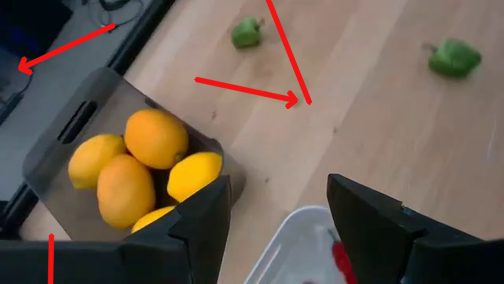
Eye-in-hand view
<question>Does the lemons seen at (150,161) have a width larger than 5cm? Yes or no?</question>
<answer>yes</answer>
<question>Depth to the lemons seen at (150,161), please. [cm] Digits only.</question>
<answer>26.0</answer>
